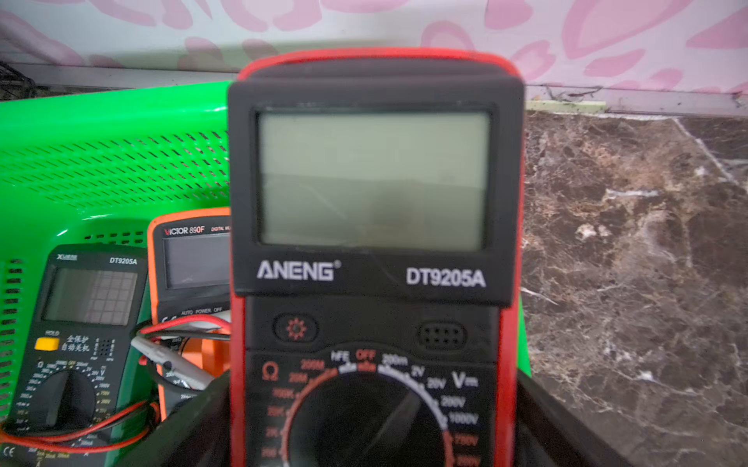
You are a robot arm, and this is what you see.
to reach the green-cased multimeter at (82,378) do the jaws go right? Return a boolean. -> false
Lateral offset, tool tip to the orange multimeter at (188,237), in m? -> left by 0.121
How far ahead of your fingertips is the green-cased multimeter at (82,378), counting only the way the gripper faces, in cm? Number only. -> 5.3
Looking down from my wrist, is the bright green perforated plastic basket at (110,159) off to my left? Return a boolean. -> true
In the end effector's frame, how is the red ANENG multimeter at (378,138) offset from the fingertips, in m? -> right by 0.001 / up by 0.078 / forward by 0.009
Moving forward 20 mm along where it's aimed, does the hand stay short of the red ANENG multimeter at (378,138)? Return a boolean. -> false
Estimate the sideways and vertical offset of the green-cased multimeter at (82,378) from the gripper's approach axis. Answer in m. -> left by 0.196 / down by 0.072
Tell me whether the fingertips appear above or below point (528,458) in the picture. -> above
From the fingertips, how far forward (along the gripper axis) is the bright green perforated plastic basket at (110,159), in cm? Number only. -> 9.9
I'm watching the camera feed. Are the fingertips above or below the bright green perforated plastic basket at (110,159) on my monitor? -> below
